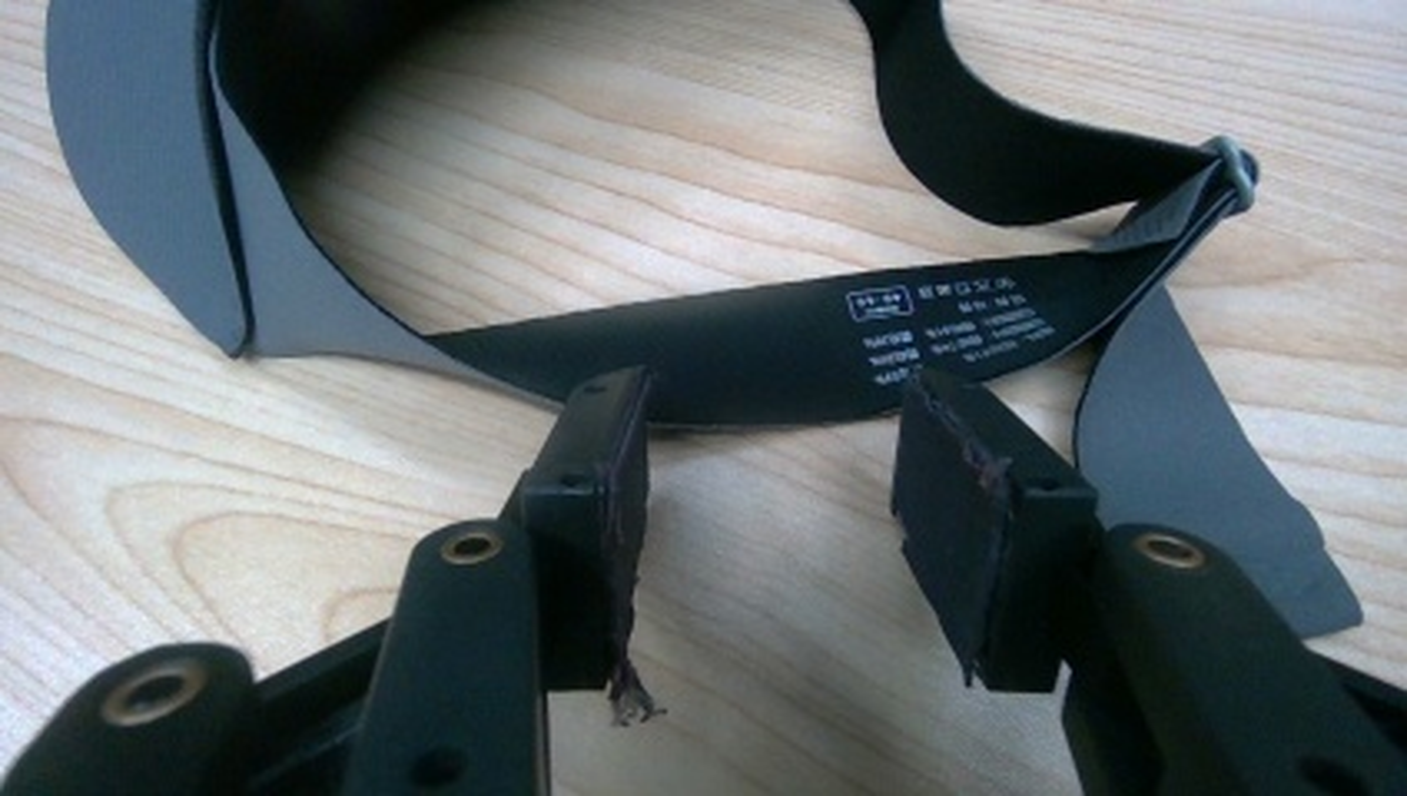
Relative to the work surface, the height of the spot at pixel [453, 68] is 0 millimetres.
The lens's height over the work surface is 105 millimetres.
